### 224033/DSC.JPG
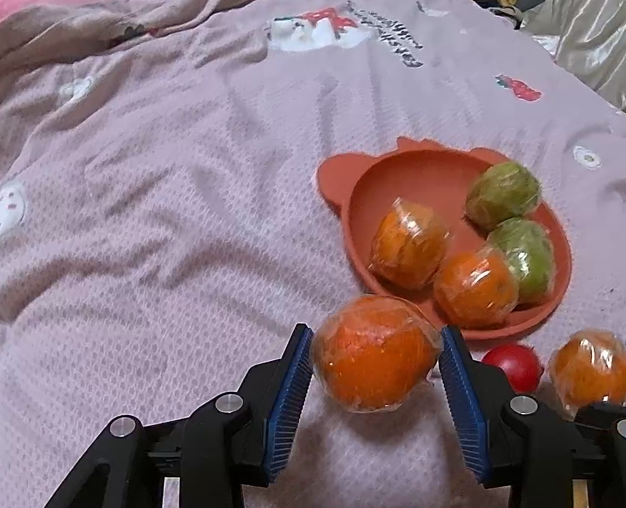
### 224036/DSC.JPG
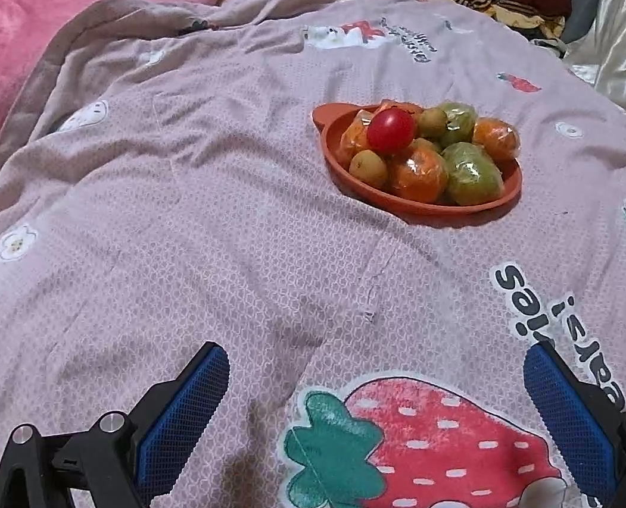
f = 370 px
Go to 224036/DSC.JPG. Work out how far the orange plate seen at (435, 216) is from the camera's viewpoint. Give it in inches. 8.8
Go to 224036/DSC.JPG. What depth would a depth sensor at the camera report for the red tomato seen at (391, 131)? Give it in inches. 8.4
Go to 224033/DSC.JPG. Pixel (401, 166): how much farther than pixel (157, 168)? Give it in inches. 1.4
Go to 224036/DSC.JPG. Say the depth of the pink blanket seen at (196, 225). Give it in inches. 8.2
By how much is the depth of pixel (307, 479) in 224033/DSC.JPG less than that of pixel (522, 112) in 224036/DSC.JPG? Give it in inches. 7.6
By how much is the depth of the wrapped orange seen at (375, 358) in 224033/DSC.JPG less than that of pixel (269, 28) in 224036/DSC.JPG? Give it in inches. 12.4
